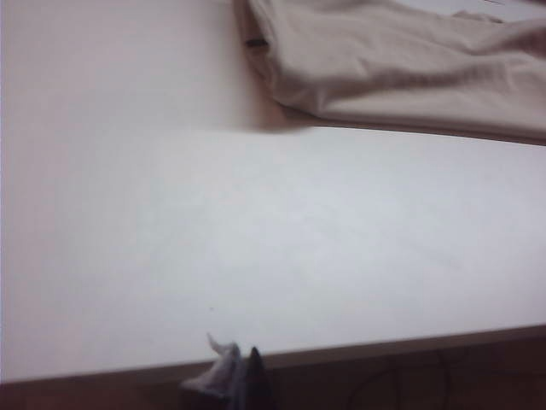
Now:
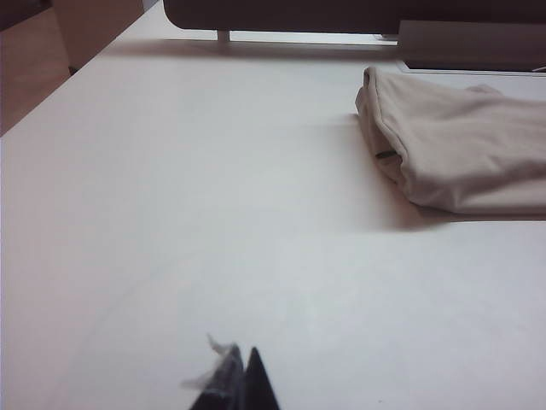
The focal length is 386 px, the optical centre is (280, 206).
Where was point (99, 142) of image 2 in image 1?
out of view
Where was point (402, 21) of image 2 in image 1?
out of view
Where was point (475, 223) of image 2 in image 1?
[336, 128]
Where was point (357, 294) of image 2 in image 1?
[204, 198]
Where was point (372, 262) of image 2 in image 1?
[226, 164]
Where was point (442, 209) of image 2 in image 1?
[306, 112]
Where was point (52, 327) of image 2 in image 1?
out of view
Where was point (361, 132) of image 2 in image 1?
[234, 14]
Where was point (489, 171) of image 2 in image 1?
[356, 74]
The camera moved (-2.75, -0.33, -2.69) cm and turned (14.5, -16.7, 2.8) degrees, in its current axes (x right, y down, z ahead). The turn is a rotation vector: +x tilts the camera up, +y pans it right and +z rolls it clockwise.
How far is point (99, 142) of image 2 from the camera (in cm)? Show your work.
Same point in image 1: out of view, so can't triangulate
Depth by eye ~ 42.4 cm
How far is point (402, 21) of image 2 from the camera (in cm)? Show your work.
Same point in image 1: out of view, so can't triangulate
Depth by eye ~ 67.9 cm
